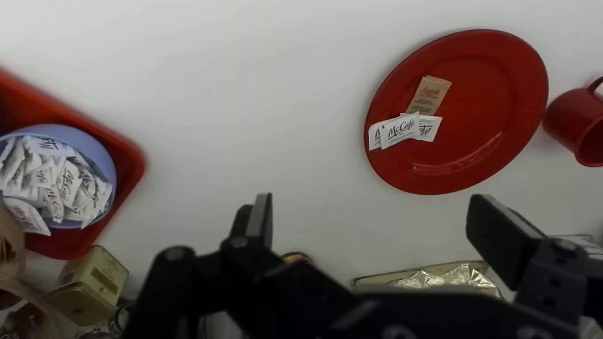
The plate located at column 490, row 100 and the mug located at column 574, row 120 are 11 centimetres apart.
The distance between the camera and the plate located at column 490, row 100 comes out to 51 centimetres.
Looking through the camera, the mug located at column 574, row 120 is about 49 centimetres away.
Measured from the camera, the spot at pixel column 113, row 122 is 48 centimetres away.
